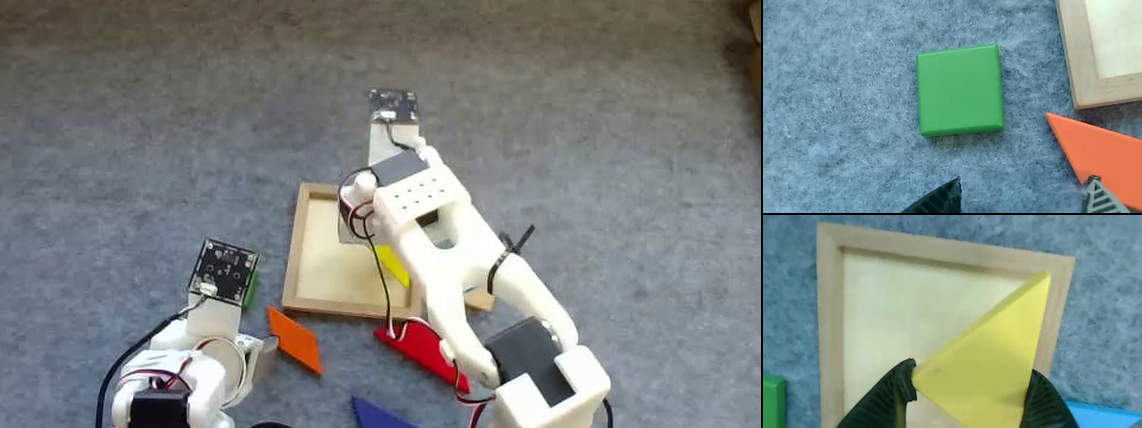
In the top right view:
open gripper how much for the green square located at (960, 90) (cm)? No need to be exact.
About 3 centimetres.
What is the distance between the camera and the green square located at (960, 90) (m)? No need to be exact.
Around 0.13 metres.
